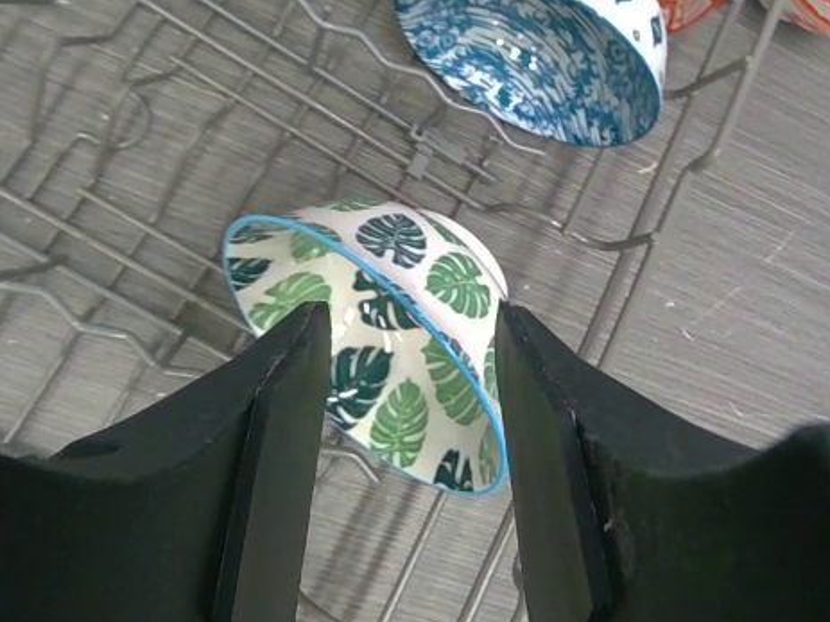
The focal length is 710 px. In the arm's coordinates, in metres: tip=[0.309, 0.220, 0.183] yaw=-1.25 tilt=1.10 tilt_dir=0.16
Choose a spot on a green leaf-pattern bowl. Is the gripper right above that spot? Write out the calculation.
Green leaf-pattern bowl: pixel (413, 289)
Where the gripper would land: (303, 350)
Error right in the picture ~ 0.012 m
Error up in the picture ~ 0.012 m
Picture right, in the arm's axes = (cos(yaw), sin(yaw)) = (cos(-1.25), sin(-1.25)) = (0.315, -0.949)
Picture up, in the arm's axes = (-sin(yaw), cos(yaw)) = (0.949, 0.315)
Move = error right * picture right + error up * picture up = 0.012 * (0.315, -0.949) + 0.012 * (0.949, 0.315) = (0.015, -0.008) m
Goal = tip + move = (0.309, 0.220) + (0.015, -0.008) = (0.324, 0.212) m
Distance to move = sqrt(0.015**2 + (-0.008)**2) = 0.017 m
Lined up (within 0.02 m)? 0.017 < 0.02, so yes
